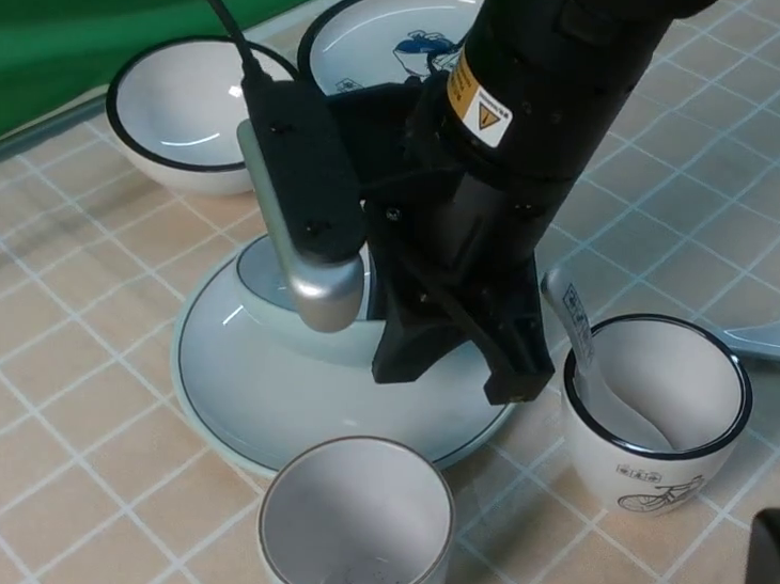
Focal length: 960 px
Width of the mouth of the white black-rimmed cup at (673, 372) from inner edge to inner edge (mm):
72
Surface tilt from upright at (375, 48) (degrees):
81
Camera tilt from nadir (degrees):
43
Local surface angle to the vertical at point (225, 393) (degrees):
75
